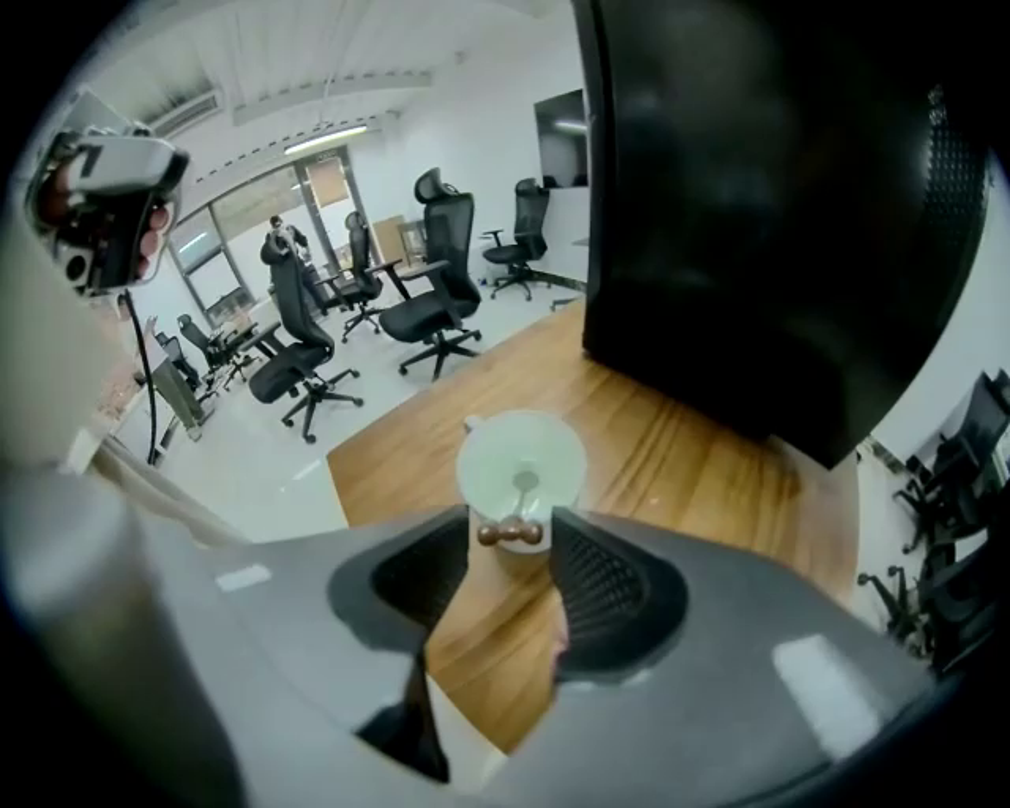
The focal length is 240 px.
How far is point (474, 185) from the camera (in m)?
2.344
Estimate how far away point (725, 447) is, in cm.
21.3
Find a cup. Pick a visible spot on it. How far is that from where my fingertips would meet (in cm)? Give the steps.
Where the fingertips would meet: at (492, 507), depth ≈ 10.7 cm
Cup: at (521, 461), depth ≈ 14.2 cm
Ahead = object depth - fingertip depth = 14.2 - 10.7 = 3.5 cm
Right of the fingertips ≈ 1.6 cm
Down from the fingertips ≈ -1.3 cm
Total distance = √(ahead² + right² + down²) = √(3.5² + 1.6² + (-1.3)²) = 4.1 cm
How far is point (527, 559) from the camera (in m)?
0.176
